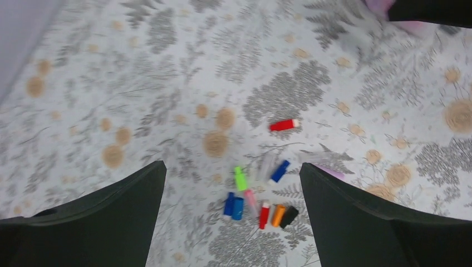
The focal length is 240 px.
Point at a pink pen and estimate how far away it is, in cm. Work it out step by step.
Pixel: (250, 197)
Opposite edges: (246, 189), (257, 217)
Span in pixels = sqrt((257 - 246)^2 + (217 - 189)^2) = 30 px
Real span: about 4.3 cm
Distance = focal length * real span / span in pixels = 240 * 4.3 / 30 = 34.4 cm
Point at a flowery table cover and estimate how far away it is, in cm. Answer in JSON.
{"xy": [160, 79], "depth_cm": 38.0}
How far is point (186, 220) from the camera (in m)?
0.377
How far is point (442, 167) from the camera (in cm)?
30.5
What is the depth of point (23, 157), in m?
0.438
